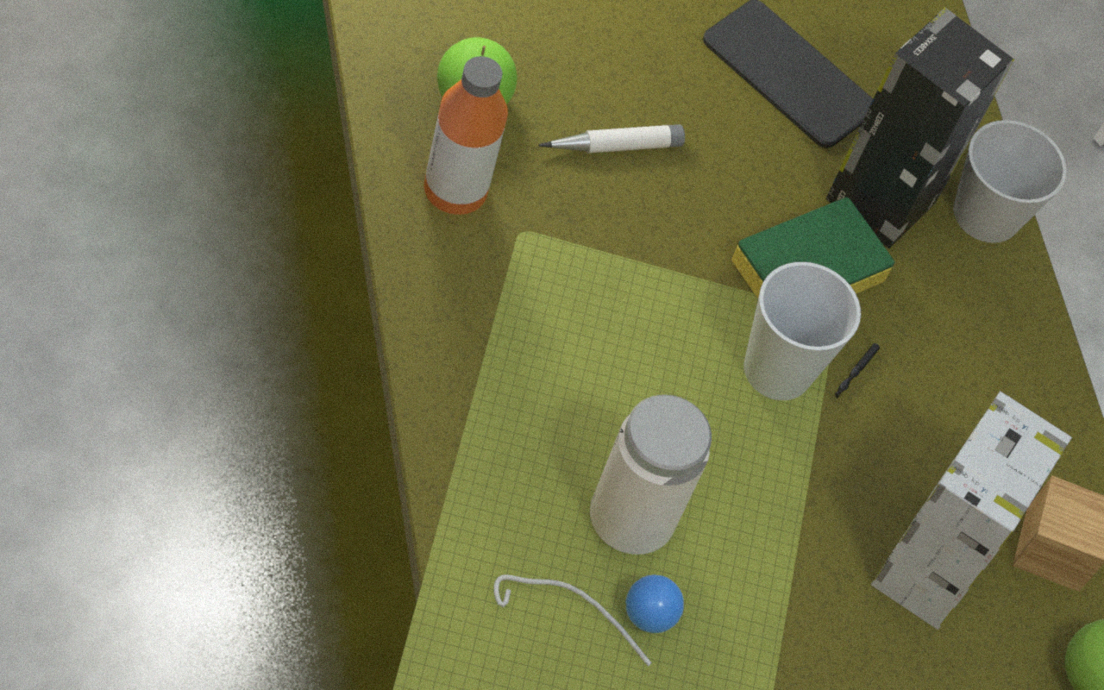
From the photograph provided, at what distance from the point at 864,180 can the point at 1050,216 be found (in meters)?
0.998

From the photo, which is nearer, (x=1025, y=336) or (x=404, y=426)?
(x=404, y=426)

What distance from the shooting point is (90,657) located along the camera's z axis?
2265mm

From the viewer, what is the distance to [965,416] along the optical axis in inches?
71.30

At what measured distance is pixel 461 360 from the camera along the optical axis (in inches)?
69.15

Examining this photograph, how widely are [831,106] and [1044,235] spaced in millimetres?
901

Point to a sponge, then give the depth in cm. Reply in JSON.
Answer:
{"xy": [818, 243], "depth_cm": 183.9}

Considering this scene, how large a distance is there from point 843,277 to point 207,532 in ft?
2.770

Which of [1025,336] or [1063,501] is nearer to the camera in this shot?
[1063,501]

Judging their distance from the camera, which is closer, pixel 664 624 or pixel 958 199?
pixel 664 624

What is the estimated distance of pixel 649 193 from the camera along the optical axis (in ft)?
6.148

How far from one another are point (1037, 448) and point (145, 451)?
1.117 meters

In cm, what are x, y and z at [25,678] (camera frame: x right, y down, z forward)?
(-52.9, 33.5, 224.2)

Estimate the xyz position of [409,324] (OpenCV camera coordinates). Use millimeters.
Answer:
(-113, -16, 1765)

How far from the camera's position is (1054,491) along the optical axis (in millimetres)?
1721

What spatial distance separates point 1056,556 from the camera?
5.624ft

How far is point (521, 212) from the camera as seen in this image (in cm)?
184.1

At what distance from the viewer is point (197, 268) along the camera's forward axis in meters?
2.530
